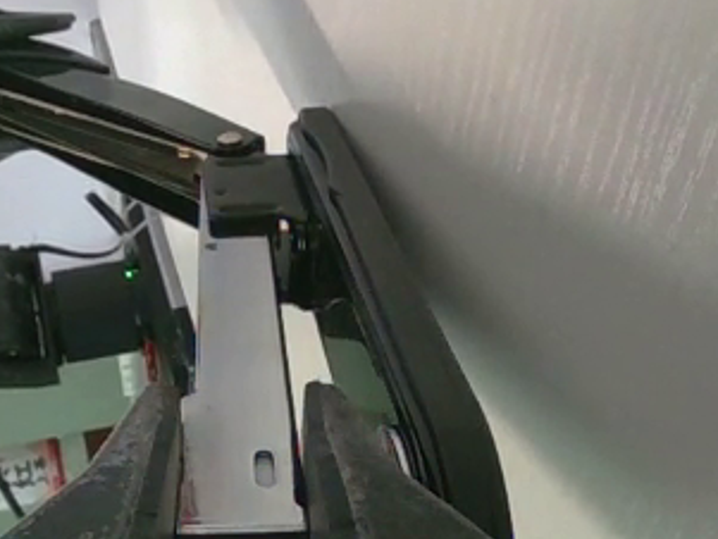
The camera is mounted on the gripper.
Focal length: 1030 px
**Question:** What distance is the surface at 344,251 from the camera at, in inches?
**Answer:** 7.5in

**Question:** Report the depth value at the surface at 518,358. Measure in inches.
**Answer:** 6.6in

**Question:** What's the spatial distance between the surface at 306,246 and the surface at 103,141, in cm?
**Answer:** 9.4cm

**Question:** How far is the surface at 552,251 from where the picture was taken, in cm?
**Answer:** 15.1cm

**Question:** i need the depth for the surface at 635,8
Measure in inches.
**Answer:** 4.8in

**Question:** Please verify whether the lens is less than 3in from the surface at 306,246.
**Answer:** no

